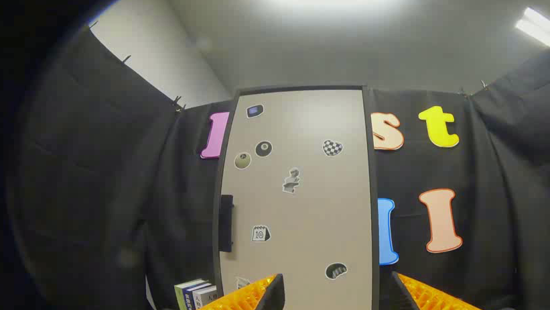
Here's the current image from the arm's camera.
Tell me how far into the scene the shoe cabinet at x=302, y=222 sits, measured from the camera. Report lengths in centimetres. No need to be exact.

45 centimetres

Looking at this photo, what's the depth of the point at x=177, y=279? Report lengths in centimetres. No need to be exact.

87 centimetres

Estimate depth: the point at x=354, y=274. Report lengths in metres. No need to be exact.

0.37 metres

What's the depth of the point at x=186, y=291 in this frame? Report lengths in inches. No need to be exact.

20 inches

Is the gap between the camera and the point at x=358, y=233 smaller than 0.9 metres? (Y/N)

Y

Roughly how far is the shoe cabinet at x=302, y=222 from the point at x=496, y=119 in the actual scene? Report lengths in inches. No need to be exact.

39 inches

